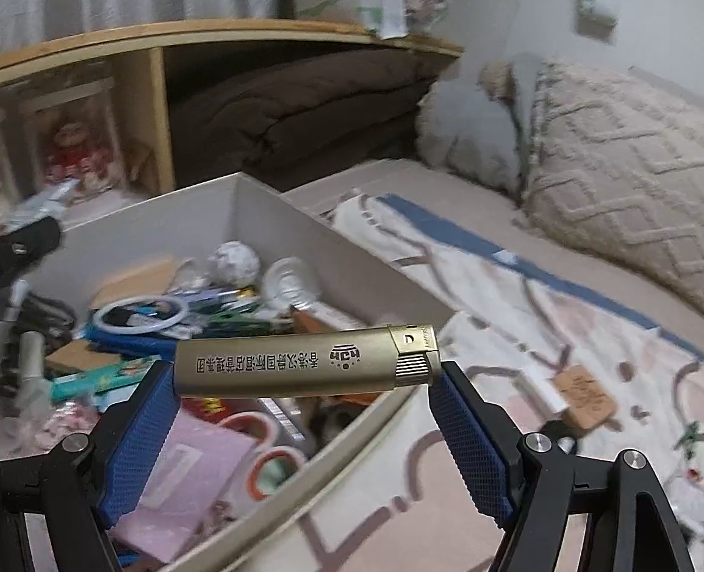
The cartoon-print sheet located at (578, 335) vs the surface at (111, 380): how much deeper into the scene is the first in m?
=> About 0.196 m.
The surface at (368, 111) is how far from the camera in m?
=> About 0.688 m.
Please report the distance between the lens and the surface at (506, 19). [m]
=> About 0.904 m.
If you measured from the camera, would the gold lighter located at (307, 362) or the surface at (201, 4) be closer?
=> The gold lighter located at (307, 362).
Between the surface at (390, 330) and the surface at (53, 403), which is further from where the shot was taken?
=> The surface at (53, 403).
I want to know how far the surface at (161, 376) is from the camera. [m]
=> About 0.096 m.
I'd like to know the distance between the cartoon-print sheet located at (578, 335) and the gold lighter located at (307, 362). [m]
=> About 0.412 m.
